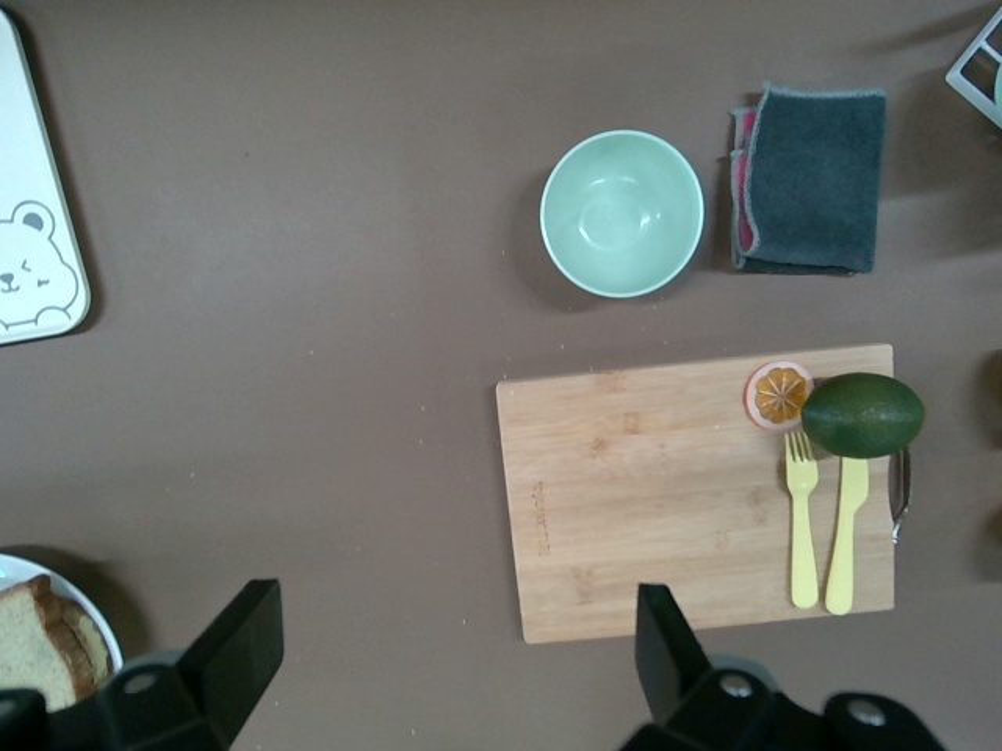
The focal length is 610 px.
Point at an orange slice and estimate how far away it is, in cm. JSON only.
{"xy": [777, 390], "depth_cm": 49.7}
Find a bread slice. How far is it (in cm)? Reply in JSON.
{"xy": [43, 656], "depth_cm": 49.8}
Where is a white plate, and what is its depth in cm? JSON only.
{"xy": [16, 570], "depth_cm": 52.3}
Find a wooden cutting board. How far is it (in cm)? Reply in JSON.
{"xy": [642, 476], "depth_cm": 51.5}
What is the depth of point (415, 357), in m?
0.518
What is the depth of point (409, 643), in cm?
55.7
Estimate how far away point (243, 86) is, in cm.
48.8
